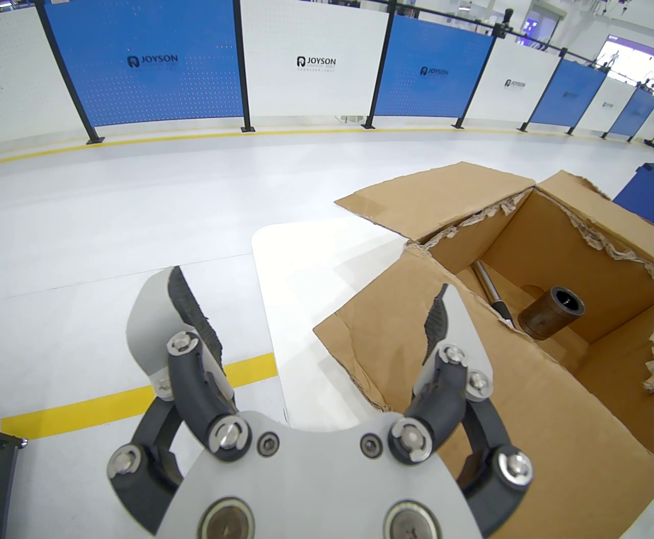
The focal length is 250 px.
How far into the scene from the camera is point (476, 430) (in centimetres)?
7.5

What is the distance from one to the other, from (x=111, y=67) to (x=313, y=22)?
5.535 ft

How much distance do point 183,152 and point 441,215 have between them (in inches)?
93.46

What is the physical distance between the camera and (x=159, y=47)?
174.6cm

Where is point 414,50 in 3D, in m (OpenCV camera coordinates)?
(1.011, -2.347, 2.407)

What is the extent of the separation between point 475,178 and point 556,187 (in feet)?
0.48

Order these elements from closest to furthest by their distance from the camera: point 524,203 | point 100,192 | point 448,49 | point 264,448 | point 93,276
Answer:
1. point 264,448
2. point 524,203
3. point 93,276
4. point 100,192
5. point 448,49

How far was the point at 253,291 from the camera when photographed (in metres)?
1.18

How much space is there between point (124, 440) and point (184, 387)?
40.75 inches

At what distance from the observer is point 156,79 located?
1.89m

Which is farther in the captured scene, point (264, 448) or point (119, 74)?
point (119, 74)

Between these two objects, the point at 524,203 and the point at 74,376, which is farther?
the point at 74,376

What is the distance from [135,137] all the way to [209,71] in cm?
89.9

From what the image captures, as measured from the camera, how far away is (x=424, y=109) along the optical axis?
293.9cm

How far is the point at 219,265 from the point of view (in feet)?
4.13

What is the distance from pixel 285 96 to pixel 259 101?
0.27 m

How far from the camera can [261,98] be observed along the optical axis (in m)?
2.29

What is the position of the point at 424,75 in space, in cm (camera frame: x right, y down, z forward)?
(120.8, -225.4, 263.2)

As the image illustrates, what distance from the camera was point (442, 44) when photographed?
2449 millimetres

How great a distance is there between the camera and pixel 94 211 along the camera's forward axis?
1.44 meters

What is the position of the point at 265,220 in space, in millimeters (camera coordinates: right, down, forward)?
(-326, -343, 1534)

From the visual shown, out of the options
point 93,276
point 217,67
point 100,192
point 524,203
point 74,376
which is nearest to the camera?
point 524,203

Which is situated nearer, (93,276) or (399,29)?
(93,276)
